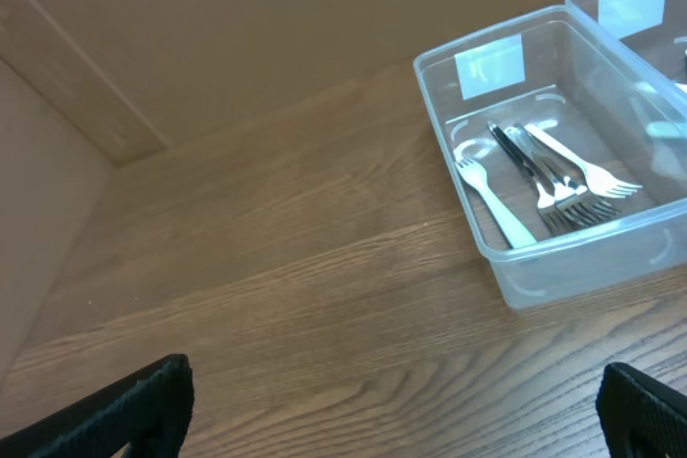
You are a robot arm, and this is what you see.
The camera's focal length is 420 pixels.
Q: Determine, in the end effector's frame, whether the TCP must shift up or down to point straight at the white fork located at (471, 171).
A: down
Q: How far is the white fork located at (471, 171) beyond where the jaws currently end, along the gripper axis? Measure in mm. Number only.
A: 374
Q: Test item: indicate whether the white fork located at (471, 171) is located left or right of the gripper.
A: right
